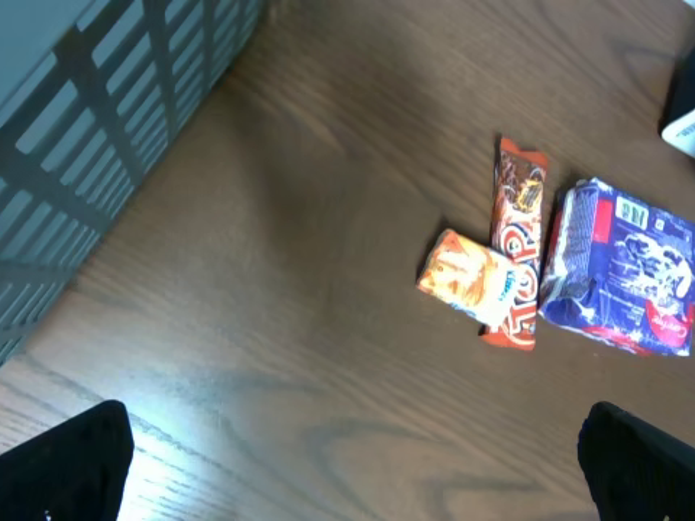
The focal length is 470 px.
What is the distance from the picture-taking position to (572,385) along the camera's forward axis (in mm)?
421

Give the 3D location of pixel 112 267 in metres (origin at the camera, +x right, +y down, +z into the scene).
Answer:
(-0.168, 0.005, 0.337)

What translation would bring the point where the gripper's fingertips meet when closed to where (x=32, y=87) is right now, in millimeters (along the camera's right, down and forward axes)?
(-94, -85, 44)

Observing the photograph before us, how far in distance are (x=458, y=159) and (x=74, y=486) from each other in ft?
1.267

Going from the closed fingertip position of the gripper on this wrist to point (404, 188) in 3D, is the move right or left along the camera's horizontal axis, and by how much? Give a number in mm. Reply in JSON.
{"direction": "right", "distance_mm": 48}

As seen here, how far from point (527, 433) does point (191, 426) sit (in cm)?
27.9

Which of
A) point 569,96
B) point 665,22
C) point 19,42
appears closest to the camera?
point 19,42

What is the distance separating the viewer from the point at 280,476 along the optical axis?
13.82 inches

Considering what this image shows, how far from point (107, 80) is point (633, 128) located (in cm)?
48.1

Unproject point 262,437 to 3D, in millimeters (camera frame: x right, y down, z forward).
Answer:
(-63, 133, 351)

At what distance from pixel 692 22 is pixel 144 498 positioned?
69.4 centimetres

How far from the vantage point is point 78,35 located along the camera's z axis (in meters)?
0.145

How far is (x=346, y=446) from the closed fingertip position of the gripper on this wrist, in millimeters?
292

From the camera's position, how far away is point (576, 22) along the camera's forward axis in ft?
1.522

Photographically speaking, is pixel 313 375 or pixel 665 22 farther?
pixel 665 22

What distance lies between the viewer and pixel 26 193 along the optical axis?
0.587ft

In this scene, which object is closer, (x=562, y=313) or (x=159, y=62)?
(x=159, y=62)

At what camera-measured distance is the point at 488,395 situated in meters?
0.400

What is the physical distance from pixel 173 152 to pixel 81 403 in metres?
0.189

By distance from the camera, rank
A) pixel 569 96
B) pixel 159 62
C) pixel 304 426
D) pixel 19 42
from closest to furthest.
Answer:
pixel 19 42
pixel 159 62
pixel 304 426
pixel 569 96

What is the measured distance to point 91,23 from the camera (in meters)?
0.148

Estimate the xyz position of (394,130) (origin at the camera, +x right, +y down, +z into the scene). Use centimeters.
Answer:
(4.0, -11.1, 40.2)

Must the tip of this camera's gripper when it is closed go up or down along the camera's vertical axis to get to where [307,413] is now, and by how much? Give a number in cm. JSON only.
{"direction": "down", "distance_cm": 8.3}

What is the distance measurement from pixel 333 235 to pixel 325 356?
0.317 feet

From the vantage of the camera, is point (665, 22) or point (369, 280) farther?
point (665, 22)

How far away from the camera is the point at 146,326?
1.112 ft

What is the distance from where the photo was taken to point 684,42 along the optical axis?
1.629ft
